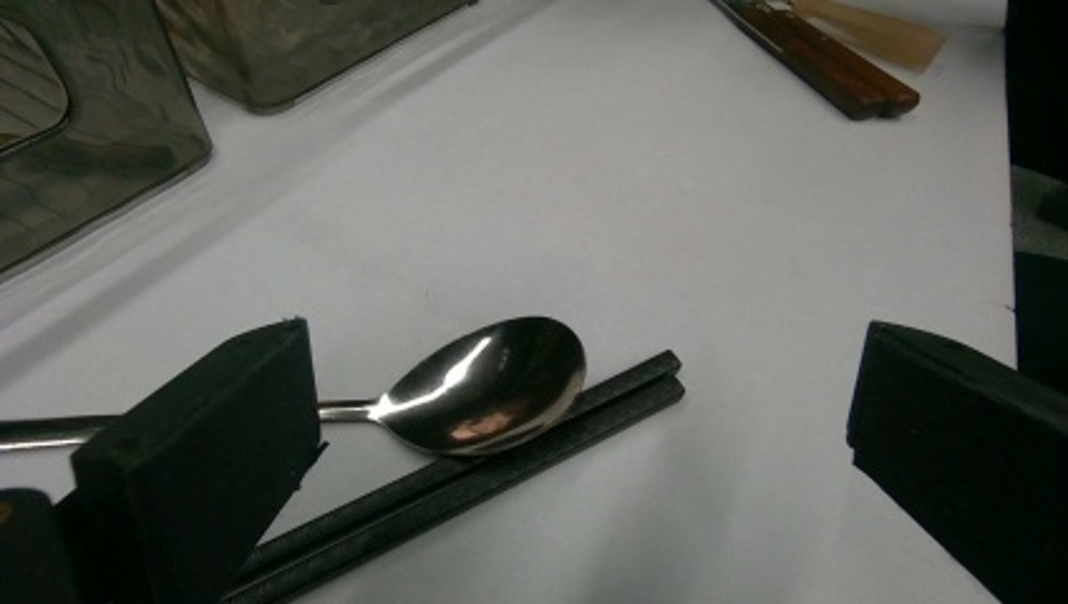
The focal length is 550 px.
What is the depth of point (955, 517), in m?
0.066
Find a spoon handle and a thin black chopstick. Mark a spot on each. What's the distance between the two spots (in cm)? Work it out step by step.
Spoon handle: at (28, 434), depth ≈ 12.6 cm
Thin black chopstick: at (298, 559), depth ≈ 11.5 cm
Offset in the image plane ≈ 7.1 cm
Depth offset = 12.6 - 11.5 = 1.1 cm
Distance = √(offset in the image plane² + depth offset²) = √(7.1² + 1.1²) = 7.2 cm
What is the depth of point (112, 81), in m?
0.152
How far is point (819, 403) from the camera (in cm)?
15.5
